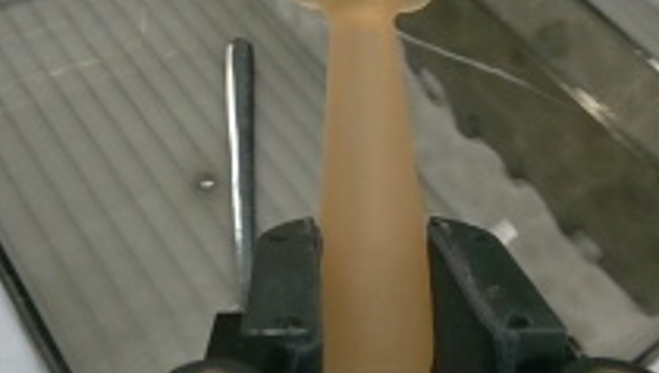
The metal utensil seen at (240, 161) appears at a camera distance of 25.0 centimetres.
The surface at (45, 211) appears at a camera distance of 22.3 centimetres.
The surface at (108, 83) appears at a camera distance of 26.1 centimetres.
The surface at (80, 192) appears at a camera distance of 23.0 centimetres.
